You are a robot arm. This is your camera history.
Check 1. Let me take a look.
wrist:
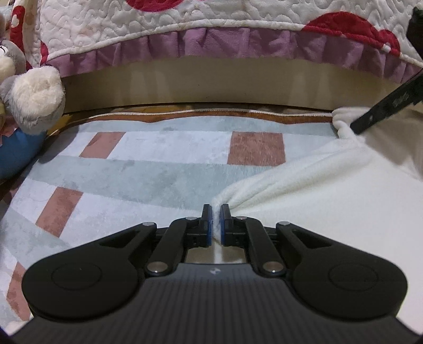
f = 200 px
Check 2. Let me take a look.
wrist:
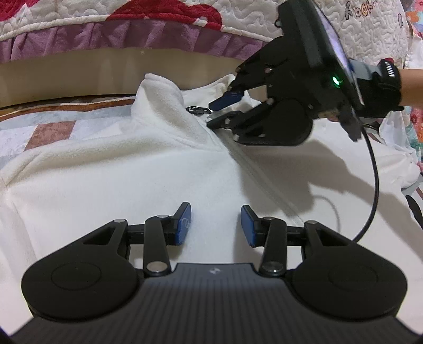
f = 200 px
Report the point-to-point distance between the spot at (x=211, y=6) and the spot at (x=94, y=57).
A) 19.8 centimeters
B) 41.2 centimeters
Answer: A)
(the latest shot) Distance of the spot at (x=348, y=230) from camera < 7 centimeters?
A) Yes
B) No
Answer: B)
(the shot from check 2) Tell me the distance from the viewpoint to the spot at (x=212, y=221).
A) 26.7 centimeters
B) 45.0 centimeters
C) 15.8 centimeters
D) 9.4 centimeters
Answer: C)
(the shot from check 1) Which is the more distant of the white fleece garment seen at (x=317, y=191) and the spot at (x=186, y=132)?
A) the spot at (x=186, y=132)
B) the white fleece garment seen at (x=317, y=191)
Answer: A)
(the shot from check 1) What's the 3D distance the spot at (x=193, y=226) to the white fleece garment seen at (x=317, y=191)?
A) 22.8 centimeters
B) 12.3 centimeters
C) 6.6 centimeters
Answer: B)
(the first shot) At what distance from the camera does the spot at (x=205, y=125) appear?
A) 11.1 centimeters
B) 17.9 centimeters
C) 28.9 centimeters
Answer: C)
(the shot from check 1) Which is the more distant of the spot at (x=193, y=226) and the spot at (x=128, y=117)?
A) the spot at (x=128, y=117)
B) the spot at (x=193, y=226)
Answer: A)
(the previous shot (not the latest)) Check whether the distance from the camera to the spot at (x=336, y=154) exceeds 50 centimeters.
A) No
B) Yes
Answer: A)
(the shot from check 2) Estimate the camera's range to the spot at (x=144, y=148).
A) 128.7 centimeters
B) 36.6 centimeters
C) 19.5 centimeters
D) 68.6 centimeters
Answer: C)
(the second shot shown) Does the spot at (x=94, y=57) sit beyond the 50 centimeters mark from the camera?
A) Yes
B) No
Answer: B)
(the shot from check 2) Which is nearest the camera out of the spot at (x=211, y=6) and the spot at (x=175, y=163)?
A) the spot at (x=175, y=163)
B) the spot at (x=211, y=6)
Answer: A)
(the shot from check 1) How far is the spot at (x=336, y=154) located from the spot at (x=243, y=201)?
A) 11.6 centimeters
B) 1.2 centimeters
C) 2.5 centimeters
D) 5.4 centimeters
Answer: A)
